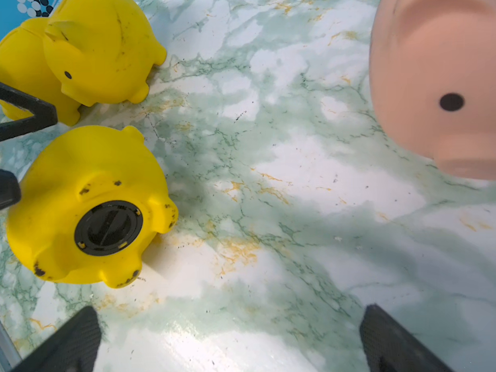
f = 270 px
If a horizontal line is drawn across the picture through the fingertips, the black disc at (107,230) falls above it.
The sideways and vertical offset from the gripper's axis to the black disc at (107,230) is 8 cm left and 3 cm down.
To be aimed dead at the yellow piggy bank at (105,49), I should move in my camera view up.
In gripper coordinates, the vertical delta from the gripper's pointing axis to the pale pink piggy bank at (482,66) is 8 cm up.
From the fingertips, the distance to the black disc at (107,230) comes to 12 cm.
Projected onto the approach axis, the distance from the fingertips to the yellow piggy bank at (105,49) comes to 21 cm.
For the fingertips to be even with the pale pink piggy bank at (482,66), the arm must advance 4 cm.
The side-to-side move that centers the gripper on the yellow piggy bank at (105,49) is 12 cm left.
